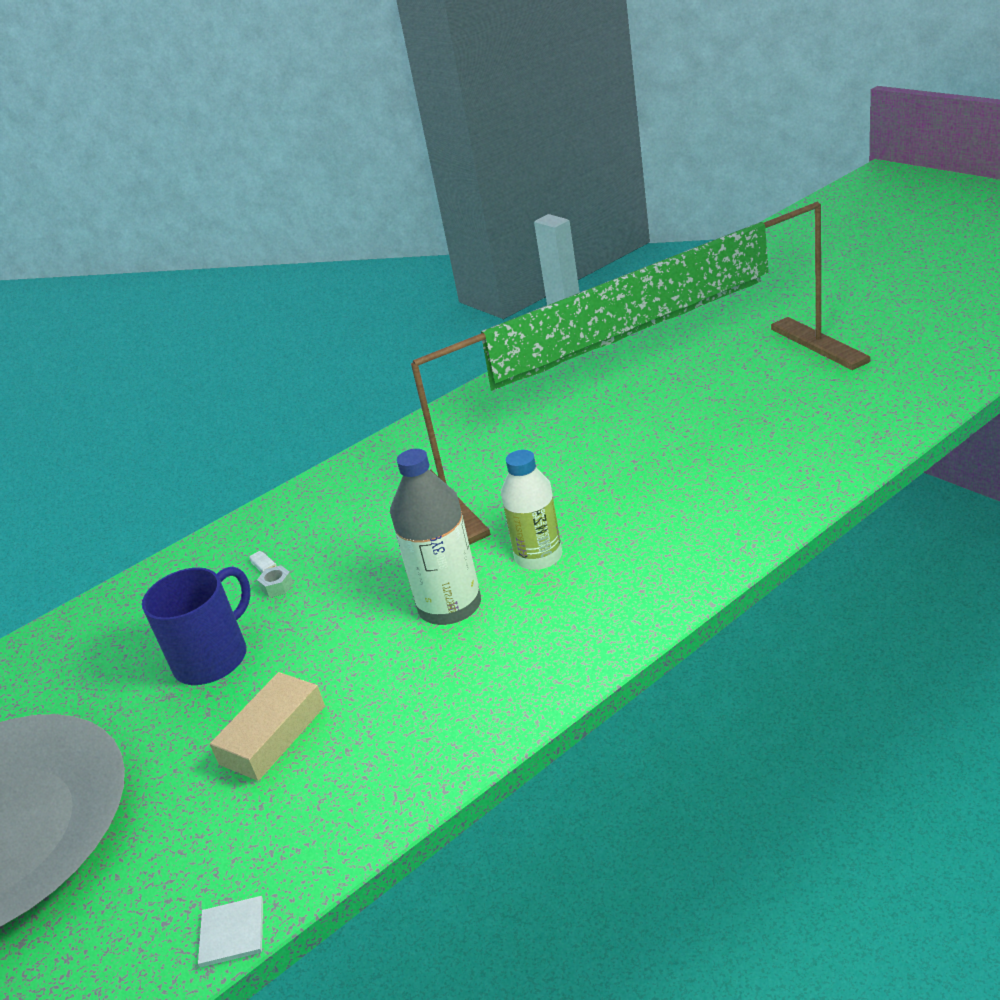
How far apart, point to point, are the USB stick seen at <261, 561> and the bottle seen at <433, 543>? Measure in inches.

11.3 inches

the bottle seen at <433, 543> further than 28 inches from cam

Yep

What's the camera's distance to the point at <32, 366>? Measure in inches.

136.4 inches

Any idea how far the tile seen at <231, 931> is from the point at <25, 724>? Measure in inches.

14.2 inches

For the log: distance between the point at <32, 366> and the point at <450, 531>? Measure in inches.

109.9 inches

